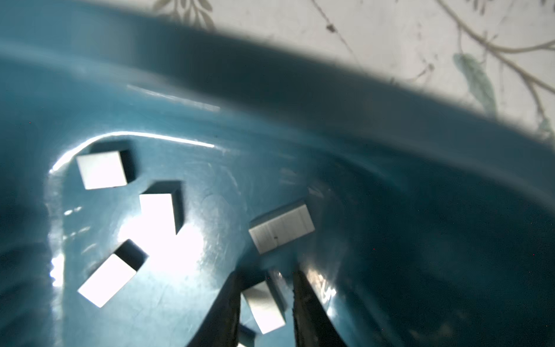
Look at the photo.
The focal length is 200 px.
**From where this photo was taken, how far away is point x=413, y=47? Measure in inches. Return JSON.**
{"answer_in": 3.3}

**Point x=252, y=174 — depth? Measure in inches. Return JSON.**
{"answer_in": 3.2}

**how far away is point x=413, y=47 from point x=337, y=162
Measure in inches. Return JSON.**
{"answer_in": 2.2}

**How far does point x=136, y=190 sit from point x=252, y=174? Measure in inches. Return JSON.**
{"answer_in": 1.9}

